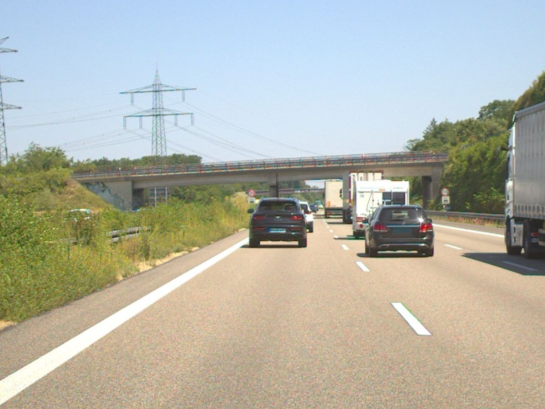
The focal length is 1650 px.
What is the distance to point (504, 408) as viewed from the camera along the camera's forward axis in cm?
1227

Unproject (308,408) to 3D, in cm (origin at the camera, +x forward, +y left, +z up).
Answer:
(1222, -27, -151)

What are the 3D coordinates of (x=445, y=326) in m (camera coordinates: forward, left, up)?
(20.15, -2.13, -1.48)

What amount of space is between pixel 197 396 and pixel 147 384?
3.54 ft

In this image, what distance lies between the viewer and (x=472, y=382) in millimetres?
14060

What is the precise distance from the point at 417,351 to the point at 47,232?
11604 mm

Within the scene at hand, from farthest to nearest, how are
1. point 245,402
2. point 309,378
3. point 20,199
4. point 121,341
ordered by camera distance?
point 20,199, point 121,341, point 309,378, point 245,402

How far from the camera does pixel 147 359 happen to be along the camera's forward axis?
52.9ft

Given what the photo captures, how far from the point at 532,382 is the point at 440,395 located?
52.2 inches

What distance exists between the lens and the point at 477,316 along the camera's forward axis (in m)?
22.2

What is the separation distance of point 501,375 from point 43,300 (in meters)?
9.13

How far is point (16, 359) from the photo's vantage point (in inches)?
632

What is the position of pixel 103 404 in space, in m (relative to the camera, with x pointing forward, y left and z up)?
(12.39, 1.27, -1.49)

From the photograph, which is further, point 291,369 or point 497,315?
point 497,315

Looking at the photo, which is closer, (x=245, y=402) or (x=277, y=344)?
(x=245, y=402)

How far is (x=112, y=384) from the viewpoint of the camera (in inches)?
547

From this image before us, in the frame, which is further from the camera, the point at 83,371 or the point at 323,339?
the point at 323,339

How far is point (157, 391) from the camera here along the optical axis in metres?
13.4

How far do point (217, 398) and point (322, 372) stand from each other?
6.71 feet

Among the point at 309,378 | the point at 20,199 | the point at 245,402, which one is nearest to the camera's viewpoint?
the point at 245,402

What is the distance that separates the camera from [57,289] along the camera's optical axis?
23.6 m

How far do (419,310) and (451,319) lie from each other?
163cm

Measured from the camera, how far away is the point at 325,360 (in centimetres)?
1612
